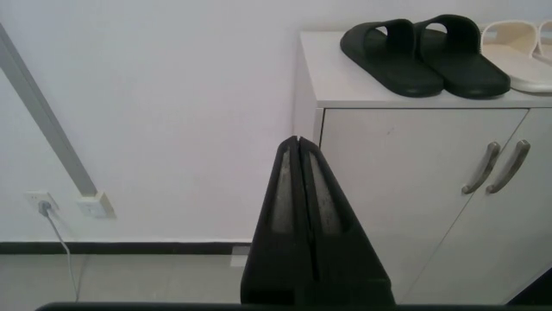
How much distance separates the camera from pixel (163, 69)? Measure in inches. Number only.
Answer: 21.3
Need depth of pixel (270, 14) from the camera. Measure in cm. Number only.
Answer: 48.8
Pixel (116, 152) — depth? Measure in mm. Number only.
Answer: 662
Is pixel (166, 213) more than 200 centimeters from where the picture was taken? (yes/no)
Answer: No
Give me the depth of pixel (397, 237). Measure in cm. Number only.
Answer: 45.7
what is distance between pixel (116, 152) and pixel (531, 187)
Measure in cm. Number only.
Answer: 79.1
